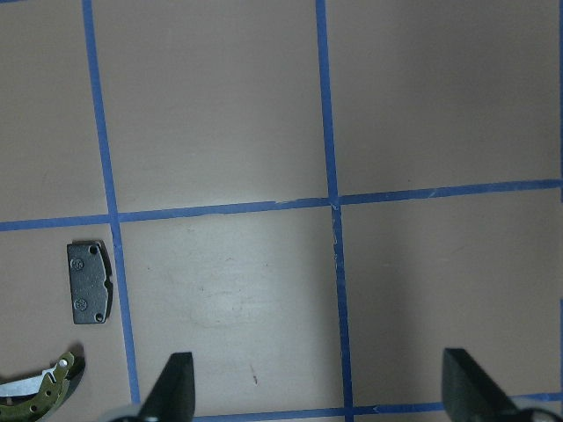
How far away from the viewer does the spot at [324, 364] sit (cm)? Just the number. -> 45.7
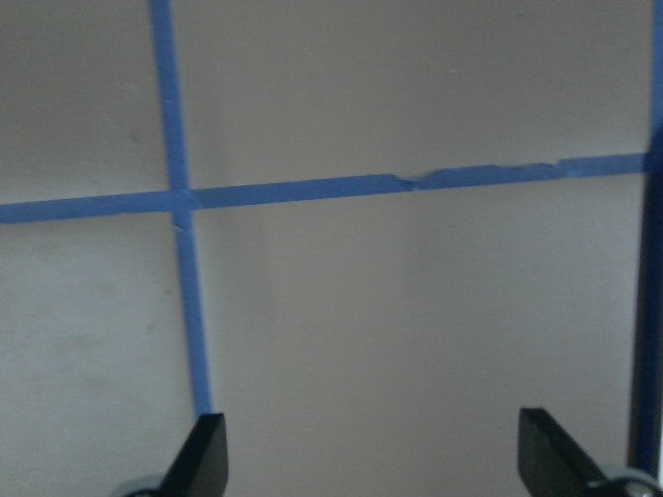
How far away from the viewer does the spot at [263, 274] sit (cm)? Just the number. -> 25.0
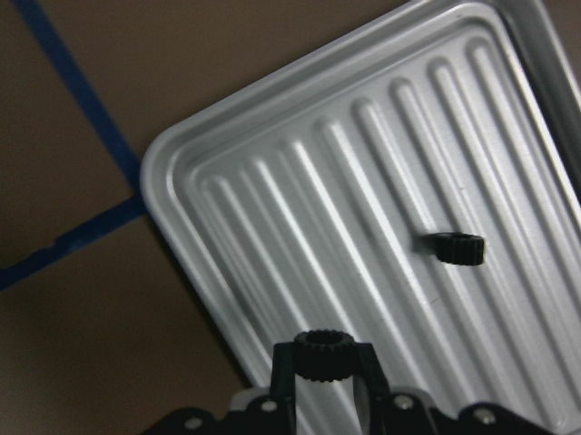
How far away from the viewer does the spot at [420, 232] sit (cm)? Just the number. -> 21.2
